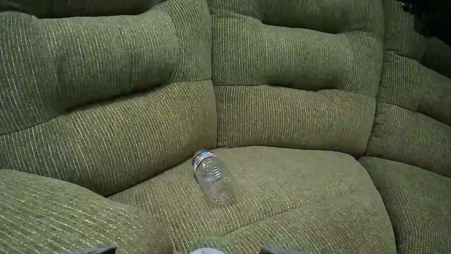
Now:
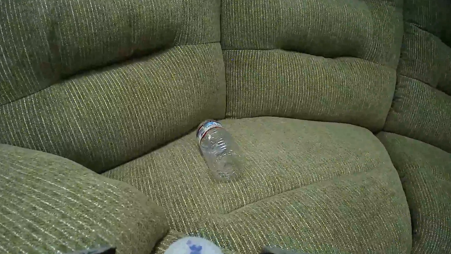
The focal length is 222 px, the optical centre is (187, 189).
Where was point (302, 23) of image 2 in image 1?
[285, 60]
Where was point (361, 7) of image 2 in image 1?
[341, 41]
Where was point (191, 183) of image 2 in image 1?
[188, 208]
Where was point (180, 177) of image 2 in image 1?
[178, 203]
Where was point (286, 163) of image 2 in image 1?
[275, 188]
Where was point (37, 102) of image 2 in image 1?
[44, 131]
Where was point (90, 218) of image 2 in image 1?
[107, 237]
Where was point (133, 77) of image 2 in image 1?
[134, 110]
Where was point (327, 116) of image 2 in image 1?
[311, 144]
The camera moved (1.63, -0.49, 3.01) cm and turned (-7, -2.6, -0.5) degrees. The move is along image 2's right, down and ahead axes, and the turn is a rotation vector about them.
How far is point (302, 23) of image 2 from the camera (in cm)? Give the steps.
In image 1: (285, 60)
Lens distortion: too large to triangulate
Depth ≈ 56.0 cm
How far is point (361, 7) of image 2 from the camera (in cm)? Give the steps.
In image 1: (341, 41)
Lens distortion: too large to triangulate
Depth ≈ 53.1 cm
